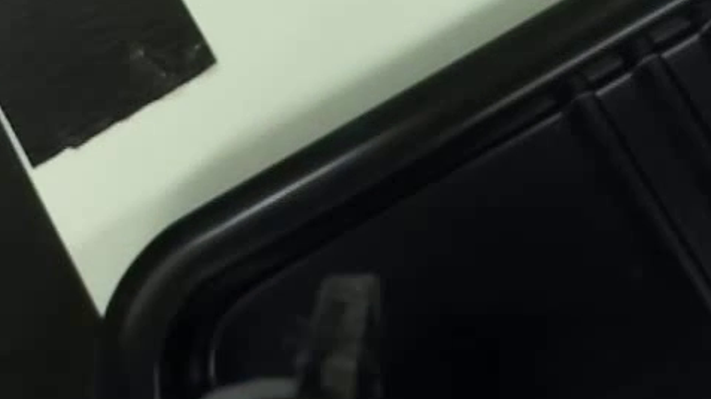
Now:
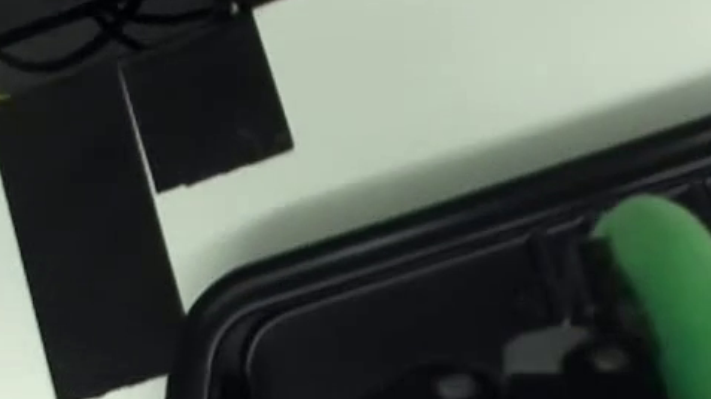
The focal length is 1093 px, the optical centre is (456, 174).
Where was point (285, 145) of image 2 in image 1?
[204, 62]
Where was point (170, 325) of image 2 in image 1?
[86, 336]
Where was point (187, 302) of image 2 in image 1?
[101, 300]
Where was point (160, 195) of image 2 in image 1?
[37, 169]
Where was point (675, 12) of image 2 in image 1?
out of view
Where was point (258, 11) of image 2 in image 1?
out of view
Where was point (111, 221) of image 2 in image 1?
out of view
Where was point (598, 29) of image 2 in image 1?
out of view
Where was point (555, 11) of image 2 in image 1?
out of view
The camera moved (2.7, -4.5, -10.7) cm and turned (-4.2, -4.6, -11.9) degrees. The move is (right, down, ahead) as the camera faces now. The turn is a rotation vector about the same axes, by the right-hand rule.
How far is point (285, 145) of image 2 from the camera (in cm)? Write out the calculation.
In image 1: (204, 62)
Lens distortion: small
With the camera's turn undone = (204, 62) rotated by (4.2, 4.6, 11.9) degrees = (328, -58)
Disparity in y = -58 - 145 = -203 px
Pixels from centre = -58 - 174 = -232 px
Depth = (focal length × move down - pixels from centre × move ahead) / disparity = (1093 × (-4.5) - (-232) × (-10.7)) / (-203) = (-4918.5 - 2482.4) / (-203) = -7400.9 / (-203) = 36.5 cm
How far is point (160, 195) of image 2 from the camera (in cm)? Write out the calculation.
In image 1: (37, 169)
Lens distortion: small
With the camera's turn undone = (37, 169) rotated by (4.2, 4.6, 11.9) degrees = (150, 15)
Disparity in y = 15 - 195 = -180 px
Pixels from centre = 15 - 174 = -159 px
Depth = (focal length × move down - pixels from centre × move ahead) / disparity = (1093 × (-4.5) - (-159) × (-10.7)) / (-180) = (-4918.5 - 1701.3) / (-180) = -6619.8 / (-180) = 36.8 cm
